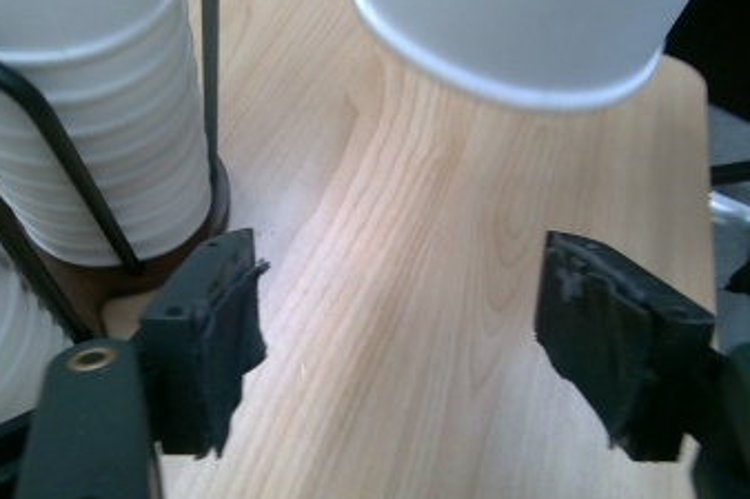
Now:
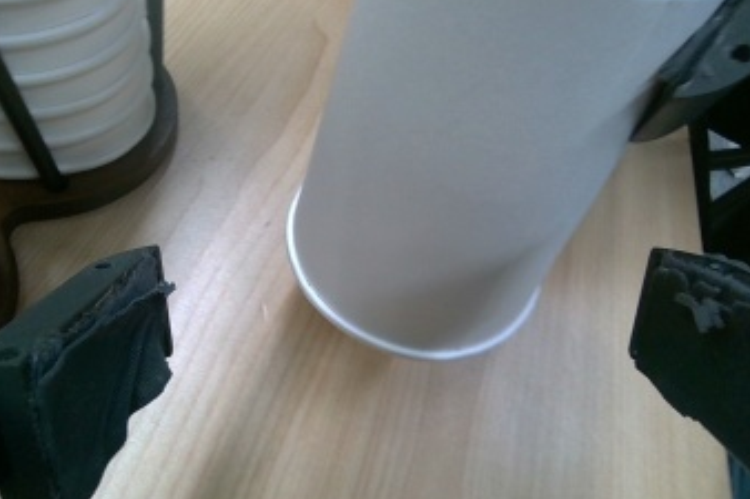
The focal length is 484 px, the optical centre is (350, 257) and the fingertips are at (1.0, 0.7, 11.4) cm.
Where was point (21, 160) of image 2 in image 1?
[109, 255]
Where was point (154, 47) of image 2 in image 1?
[210, 150]
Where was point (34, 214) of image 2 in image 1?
[119, 292]
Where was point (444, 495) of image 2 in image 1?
out of view
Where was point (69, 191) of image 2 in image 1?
[146, 274]
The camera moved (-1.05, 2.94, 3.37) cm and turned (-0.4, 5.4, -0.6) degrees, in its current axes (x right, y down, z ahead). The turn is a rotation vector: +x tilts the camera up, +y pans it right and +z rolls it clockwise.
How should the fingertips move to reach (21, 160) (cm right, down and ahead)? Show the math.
Same point in image 1: (109, 255)
Lens distortion: small
Without the rotation = (109, 255) rotated by (0.4, -5.4, 0.6) degrees = (49, 249)
Shift in y = 249 − 160 = 89 px
Pixels from centre = 249 − 257 = -8 px
Depth = (focal length × move down − pixels from centre × move ahead) ÷ shift = (484 × 2.94 − (-8) × 3.37) ÷ 89 = (1422.96 − (-26.96)) ÷ 89 = 1449.92 ÷ 89 = 16.3 cm
Right of the camera = (x − centre x) × depth ÷ focal length = (21 − 350) × 16.3 ÷ 484 = -11.1 cm
Down from the camera = (y − centre y) × depth ÷ focal length = (160 − 257) × 16.3 ÷ 484 = -3.3 cm
Offset = (right, down, depth) − fingertips = (-11.1, -3.3, 16.3) − (1.0, 0.7, 11.4) = (-12.1, -4.0, 4.9) cm
Between the fingers? no
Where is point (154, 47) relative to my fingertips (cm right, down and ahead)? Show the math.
Same point in image 1: (210, 150)
Lens distortion: small
Without the rotation = (210, 150) rotated by (0.4, -5.4, 0.6) degrees = (160, 141)
Shift in y = 141 − 47 = 94 px
Pixels from centre = 141 − 257 = -116 px
Depth = (focal length × move down − pixels from centre × move ahead) ÷ shift = (484 × 2.94 − (-116) × 3.37) ÷ 94 = (1422.96 − (-390.92)) ÷ 94 = 1813.88 ÷ 94 = 19.3 cm
Right of the camera ≈ -7.9 cm
Down from the camera ≈ -8.5 cm
Offset = (right, down, depth) − fingertips = (-7.9, -8.5, 19.3) − (1.0, 0.7, 11.4) = (-8.9, -9.2, 7.9) cm
Between the fingers? no
